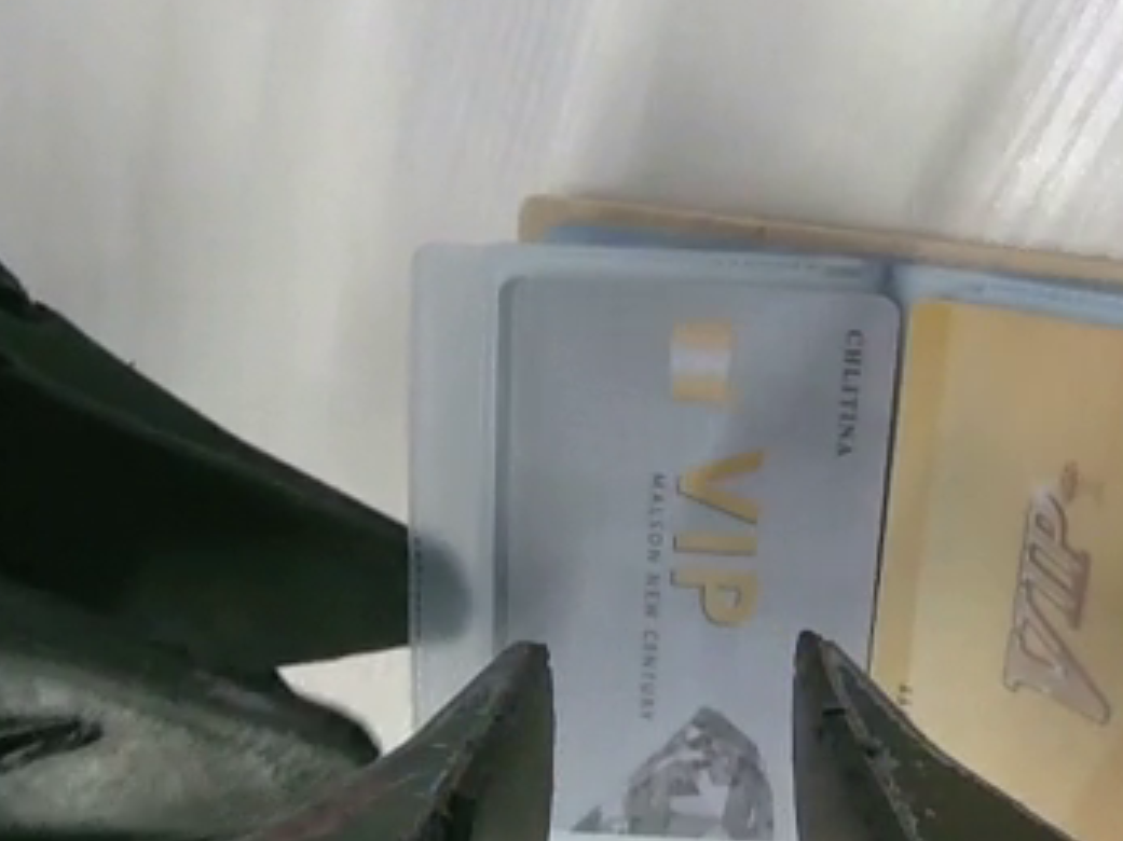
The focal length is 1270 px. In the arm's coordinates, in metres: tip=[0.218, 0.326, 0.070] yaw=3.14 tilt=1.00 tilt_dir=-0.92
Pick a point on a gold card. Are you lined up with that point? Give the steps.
Gold card: at (1095, 567)
Where the gripper would land, going straight down: (918, 599)
Error right in the picture ≈ 0.027 m
Error up in the picture ≈ 0.009 m
Picture right, in the arm's axes = (cos(yaw), sin(yaw)) = (cos(3.14), sin(3.14)) = (-1.000, 0.002)
Picture up, in the arm's axes = (-sin(yaw), cos(yaw)) = (-0.002, -1.000)
Move = error right × picture right + error up × picture up = 0.027 × (-1.000, 0.002) + 0.009 × (-0.002, -1.000) = (-0.027, -0.009) m
Target = tip + move = (0.218, 0.326) + (-0.027, -0.009) = (0.191, 0.317) m
Distance to move = √((-0.027)² + (-0.009)²) = 0.028 m
Lined up (within 0.02 m)? 0.028 ≥ 0.02, so no
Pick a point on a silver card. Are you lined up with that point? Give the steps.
Silver card: at (681, 551)
Where the gripper would land, going straight down: (918, 599)
Error right in the picture ≈ -0.027 m
Error up in the picture ≈ 0.007 m
Picture right, in the arm's axes = (cos(yaw), sin(yaw)) = (cos(3.14), sin(3.14)) = (-1.000, 0.002)
Picture up, in the arm's axes = (-sin(yaw), cos(yaw)) = (-0.002, -1.000)
Move = error right × picture right + error up × picture up = -0.027 × (-1.000, 0.002) + 0.007 × (-0.002, -1.000) = (0.027, -0.007) m
Target = tip + move = (0.218, 0.326) + (0.027, -0.007) = (0.245, 0.319) m
Distance to move = √(0.027² + (-0.007)²) = 0.028 m
Lined up (within 0.02 m)? 0.028 ≥ 0.02, so no
